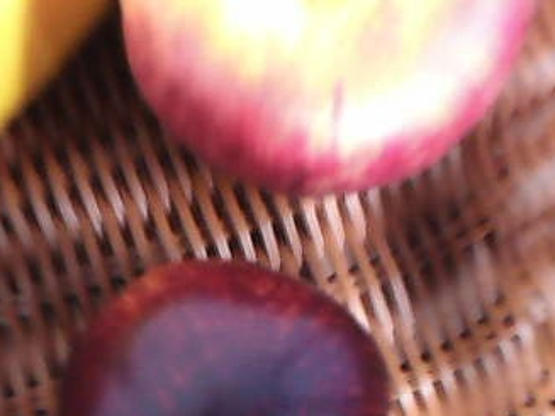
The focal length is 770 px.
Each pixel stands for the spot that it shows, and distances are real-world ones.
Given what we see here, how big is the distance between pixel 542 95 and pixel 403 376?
6.7 cm

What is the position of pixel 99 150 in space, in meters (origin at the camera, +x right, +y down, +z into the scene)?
(-0.041, -0.013, 0.178)

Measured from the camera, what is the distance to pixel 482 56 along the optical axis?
11.9cm

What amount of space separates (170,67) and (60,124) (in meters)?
0.06

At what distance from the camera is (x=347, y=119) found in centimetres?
11.8

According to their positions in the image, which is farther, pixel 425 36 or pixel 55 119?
pixel 55 119

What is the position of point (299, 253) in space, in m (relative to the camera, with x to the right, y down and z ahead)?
(0.005, 0.011, 0.177)

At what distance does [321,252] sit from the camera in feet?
0.58

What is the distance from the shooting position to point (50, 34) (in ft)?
0.47

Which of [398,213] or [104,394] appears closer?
[104,394]

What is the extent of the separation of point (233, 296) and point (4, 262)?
0.07 m

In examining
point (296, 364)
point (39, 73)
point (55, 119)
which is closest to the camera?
point (296, 364)

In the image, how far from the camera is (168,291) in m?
0.13

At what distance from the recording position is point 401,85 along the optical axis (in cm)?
11.8

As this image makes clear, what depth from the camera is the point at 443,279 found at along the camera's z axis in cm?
17.9

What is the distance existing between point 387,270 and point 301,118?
0.229 feet

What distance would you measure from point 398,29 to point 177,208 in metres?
0.08

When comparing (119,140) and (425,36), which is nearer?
(425,36)

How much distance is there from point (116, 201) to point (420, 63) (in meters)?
0.09

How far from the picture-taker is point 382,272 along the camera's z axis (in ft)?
0.58

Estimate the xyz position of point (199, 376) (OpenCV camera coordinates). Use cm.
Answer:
(-1.2, 2.5, 11.4)

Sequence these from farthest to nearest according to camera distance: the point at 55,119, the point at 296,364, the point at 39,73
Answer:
the point at 55,119 > the point at 39,73 > the point at 296,364

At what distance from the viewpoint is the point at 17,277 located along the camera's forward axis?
0.17m
